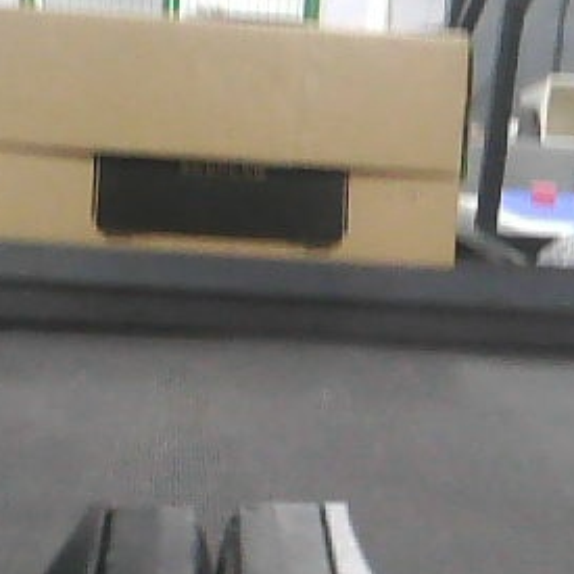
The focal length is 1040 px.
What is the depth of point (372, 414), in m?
0.769
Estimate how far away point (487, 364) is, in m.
0.924
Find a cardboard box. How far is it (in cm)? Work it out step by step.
Position in the image: (220, 138)
Endpoints: (209, 251), (223, 22)
Apparent size = sqrt((223 - 209)^2 + (251 - 22)^2) = 229 px
True size: about 21.4 cm
Distance from the camera = focal length * true size / apparent size = 1040 * 21.4 / 229 = 97.2 cm
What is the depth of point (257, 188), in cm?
95.5
